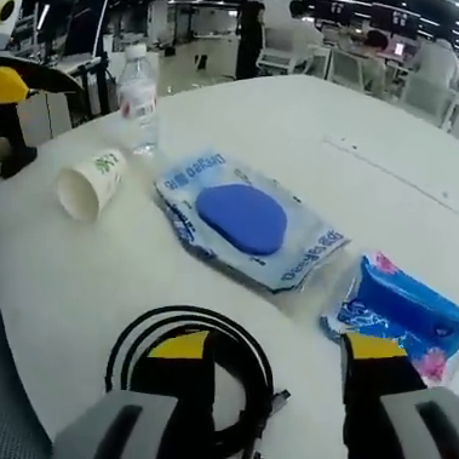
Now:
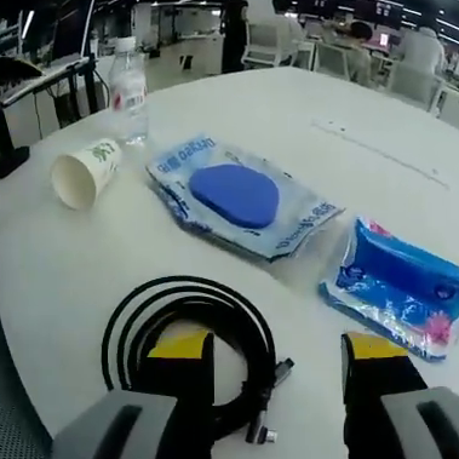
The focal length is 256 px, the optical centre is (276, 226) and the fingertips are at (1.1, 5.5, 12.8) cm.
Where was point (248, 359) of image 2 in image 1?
[247, 389]
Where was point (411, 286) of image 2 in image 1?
[410, 323]
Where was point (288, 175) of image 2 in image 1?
[297, 199]
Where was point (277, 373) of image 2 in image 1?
[273, 403]
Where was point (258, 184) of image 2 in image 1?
[266, 208]
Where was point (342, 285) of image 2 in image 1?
[343, 319]
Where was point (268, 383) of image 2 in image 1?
[263, 414]
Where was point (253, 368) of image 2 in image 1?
[251, 399]
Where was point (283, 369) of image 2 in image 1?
[280, 400]
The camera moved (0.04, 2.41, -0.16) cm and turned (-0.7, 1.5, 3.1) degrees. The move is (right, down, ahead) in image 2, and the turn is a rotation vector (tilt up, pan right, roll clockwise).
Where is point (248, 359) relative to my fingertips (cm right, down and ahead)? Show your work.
Same point in image 1: (247, 389)
Lens distortion: too large to triangulate
Estimated depth ≈ 14.8 cm
Right of the camera ≈ -1.8 cm
Down from the camera ≈ 8.5 cm
From the fingertips = (right, down, depth) − fingertips = (-1.8, 8.5, 14.8) − (1.1, 5.5, 12.8) = (-2.9, 3.0, 2.0) cm
If I closed now, would that point be between the fingertips? no
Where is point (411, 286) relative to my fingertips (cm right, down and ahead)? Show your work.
Same point in image 1: (410, 323)
Lens distortion: too large to triangulate
Estimated depth ≈ 19.5 cm
Right of the camera ≈ 11.6 cm
Down from the camera ≈ 5.2 cm
From the fingertips = (right, down, depth) − fingertips = (11.6, 5.2, 19.5) − (1.1, 5.5, 12.8) = (10.5, -0.3, 6.7) cm
If I closed now, would that point be between the fingertips? no
